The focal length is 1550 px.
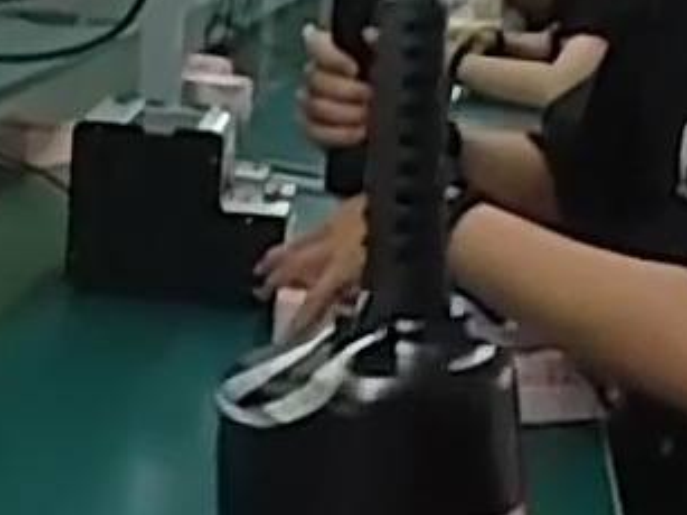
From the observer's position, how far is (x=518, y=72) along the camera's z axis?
2434 mm

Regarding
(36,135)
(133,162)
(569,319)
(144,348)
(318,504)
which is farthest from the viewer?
(36,135)

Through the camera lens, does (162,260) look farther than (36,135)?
No

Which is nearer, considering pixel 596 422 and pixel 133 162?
pixel 596 422

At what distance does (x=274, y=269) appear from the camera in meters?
1.21

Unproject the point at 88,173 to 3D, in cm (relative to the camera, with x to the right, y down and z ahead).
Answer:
(-20.5, -6.7, 123.4)

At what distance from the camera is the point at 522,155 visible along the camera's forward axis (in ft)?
4.36

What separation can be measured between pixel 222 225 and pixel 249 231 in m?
0.02

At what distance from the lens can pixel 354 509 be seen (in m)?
0.18

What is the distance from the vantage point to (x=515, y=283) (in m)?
1.02

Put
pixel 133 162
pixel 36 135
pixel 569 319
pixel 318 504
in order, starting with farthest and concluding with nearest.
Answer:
1. pixel 36 135
2. pixel 133 162
3. pixel 569 319
4. pixel 318 504

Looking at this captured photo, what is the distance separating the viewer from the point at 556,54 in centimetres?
256.6

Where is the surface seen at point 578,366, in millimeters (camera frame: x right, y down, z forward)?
(158, 73, 1081)

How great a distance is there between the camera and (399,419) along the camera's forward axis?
18.2 cm

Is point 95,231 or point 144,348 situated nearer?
point 144,348

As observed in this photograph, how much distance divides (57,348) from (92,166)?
0.617ft

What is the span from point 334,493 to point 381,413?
12mm

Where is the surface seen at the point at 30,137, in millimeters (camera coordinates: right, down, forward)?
(-355, -136, 1729)

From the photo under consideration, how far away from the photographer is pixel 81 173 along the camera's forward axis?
1.23 meters

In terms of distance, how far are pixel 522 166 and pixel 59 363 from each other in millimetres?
445

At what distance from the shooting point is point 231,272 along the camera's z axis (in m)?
1.26

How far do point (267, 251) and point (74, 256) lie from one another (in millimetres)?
158

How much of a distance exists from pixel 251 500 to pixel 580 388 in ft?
3.04
